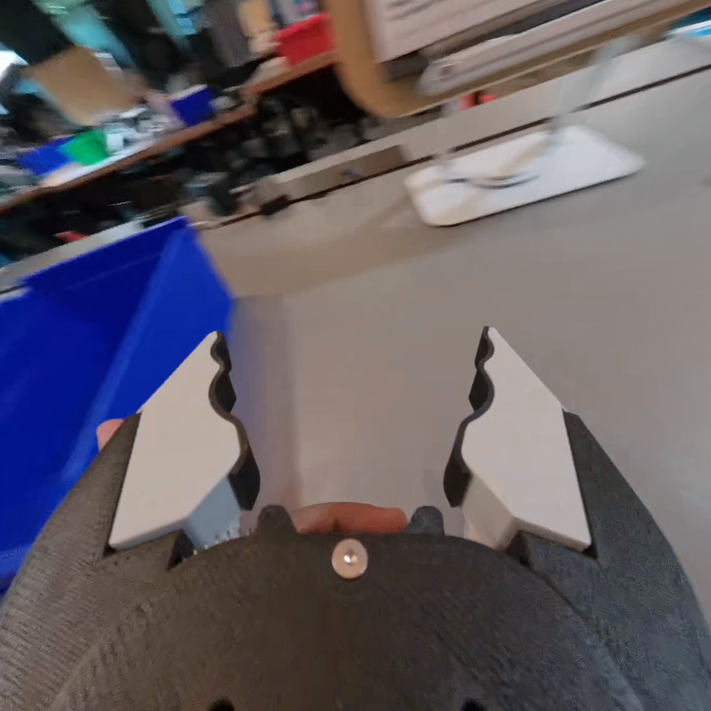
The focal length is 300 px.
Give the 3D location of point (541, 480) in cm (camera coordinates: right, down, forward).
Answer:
(4.2, 2.8, 6.7)

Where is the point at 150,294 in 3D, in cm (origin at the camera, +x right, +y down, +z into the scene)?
(-15.1, -4.5, 22.0)

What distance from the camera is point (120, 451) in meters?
0.073

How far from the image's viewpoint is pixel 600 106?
42.6 centimetres

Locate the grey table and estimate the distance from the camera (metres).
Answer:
(500, 307), 0.255 metres

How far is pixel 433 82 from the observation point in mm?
237

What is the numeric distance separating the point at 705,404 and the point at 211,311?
0.383 m

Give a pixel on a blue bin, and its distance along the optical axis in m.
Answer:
[96,346], 0.371 m

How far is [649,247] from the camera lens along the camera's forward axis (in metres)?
0.251

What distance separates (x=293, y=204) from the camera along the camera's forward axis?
1.679ft

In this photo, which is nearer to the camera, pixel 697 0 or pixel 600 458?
pixel 600 458

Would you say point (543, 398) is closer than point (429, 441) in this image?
Yes

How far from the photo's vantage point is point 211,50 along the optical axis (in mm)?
2146

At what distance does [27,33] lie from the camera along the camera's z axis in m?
1.146

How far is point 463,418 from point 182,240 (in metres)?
0.293

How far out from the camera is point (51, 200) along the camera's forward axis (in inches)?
66.02

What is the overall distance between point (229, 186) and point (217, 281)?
31.4cm

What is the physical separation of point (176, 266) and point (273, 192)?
1.073 ft

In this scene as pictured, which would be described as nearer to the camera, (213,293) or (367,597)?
(367,597)
